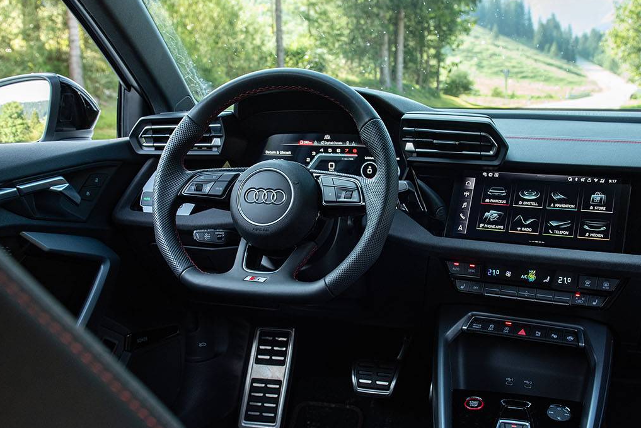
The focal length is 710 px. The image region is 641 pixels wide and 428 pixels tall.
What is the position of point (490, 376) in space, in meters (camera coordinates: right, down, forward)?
(0.59, 0.56, 2.44)

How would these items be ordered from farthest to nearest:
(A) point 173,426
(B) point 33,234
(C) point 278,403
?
1. (C) point 278,403
2. (B) point 33,234
3. (A) point 173,426

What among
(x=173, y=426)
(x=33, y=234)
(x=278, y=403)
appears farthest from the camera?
(x=278, y=403)

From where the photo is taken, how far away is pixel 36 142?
8.83 ft

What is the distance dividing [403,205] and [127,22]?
1204 mm

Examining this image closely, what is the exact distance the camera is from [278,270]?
80.3 inches

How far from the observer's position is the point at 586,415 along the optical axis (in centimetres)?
225

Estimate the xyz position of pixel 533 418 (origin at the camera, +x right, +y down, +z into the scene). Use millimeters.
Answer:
(689, 660, 2280)

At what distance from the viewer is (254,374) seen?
10.0 feet

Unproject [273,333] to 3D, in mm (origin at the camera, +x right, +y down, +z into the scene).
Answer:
(-205, 520, 3113)

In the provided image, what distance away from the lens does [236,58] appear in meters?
3.06

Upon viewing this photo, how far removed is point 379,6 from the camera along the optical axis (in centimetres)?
279

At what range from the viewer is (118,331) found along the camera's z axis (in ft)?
8.75

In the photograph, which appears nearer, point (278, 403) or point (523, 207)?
point (523, 207)

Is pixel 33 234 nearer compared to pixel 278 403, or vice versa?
pixel 33 234

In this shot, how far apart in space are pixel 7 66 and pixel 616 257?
304cm

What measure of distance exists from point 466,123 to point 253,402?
1.49 metres

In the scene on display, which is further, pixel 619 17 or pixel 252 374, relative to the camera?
pixel 252 374

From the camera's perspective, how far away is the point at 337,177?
2.13 m

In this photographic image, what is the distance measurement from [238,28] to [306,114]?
2.36ft

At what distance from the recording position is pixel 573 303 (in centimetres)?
230

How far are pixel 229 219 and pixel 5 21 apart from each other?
1941mm

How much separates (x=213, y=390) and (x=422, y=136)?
4.73 ft
